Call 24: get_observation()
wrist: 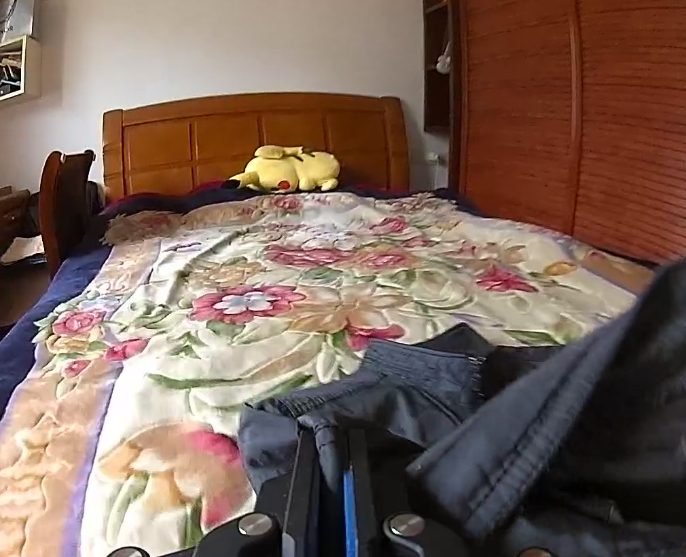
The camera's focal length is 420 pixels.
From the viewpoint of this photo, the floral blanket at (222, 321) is 25.3 inches away.
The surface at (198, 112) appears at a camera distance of 67.0 inches.
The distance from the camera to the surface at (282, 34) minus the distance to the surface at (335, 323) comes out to 44.4 inches.
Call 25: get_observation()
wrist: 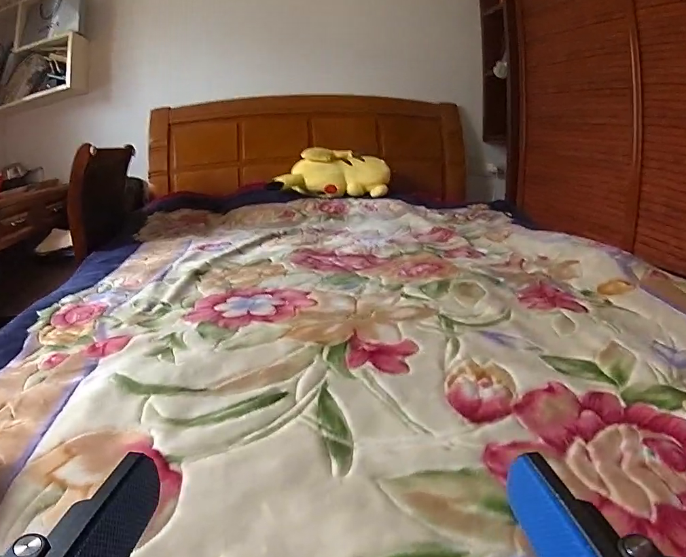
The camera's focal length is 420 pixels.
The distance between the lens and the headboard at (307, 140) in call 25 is 70.2 inches.
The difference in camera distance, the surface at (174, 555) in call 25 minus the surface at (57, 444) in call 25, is -3.7 inches.
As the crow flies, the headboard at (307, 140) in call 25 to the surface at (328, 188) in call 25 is 13.3 inches.
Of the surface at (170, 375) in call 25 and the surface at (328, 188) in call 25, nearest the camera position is the surface at (170, 375) in call 25.
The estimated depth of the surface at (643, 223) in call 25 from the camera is 37.9 inches.
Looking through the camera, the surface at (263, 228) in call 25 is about 50.6 inches away.
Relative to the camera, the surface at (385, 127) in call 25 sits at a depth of 72.2 inches.
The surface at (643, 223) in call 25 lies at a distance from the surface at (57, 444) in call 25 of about 52.7 inches.
